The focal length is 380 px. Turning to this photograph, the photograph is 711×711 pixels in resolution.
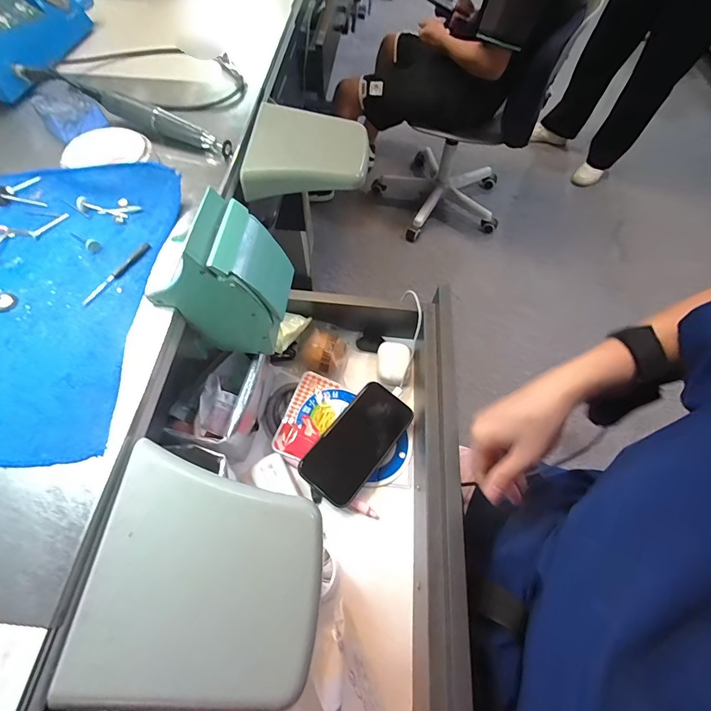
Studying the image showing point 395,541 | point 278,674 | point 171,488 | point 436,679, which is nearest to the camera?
point 278,674

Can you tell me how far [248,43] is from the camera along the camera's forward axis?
84.1 centimetres

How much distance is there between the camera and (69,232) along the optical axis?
380 mm

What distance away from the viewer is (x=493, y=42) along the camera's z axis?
1.019m

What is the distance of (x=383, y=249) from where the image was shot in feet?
5.275

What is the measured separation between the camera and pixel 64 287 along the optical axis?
0.348 metres

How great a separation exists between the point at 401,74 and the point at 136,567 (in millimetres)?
1580

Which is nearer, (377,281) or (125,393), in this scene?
(125,393)

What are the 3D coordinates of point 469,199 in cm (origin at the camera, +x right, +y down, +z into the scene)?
(50.0, -68.6, 167.1)

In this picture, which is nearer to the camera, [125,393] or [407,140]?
[125,393]

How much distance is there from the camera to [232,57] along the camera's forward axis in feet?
2.811

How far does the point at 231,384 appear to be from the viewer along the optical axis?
1.452 feet

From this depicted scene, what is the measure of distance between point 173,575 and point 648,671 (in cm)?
27.0

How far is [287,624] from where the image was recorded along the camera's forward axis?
0.845 feet

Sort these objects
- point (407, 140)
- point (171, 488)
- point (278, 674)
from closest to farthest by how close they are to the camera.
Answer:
1. point (278, 674)
2. point (171, 488)
3. point (407, 140)

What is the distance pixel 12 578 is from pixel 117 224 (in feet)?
1.030

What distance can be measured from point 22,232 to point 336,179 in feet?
1.110

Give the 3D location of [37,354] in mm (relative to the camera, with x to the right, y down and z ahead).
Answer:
(-264, -1, 315)

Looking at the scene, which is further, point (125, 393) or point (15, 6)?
point (15, 6)

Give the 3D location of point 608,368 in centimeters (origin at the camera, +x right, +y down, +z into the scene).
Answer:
(21.3, 1.1, 32.0)

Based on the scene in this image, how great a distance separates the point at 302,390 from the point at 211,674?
0.296m

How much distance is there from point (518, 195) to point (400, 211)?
1.890 feet

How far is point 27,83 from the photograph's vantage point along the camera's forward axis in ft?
1.640
